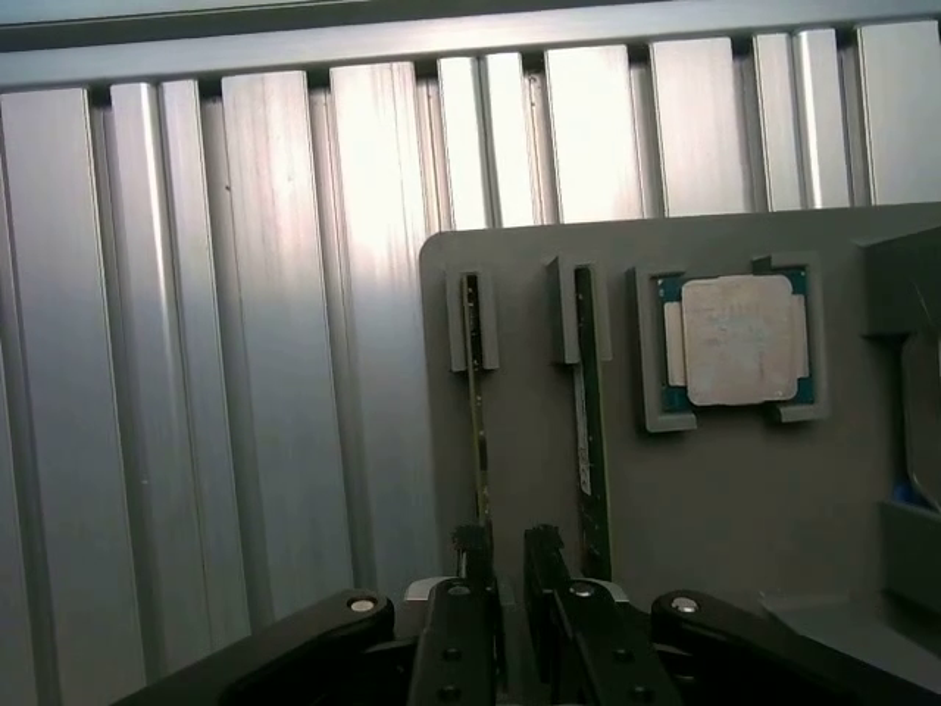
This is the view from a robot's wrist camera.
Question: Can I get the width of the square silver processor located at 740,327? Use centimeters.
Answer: 3.8 cm

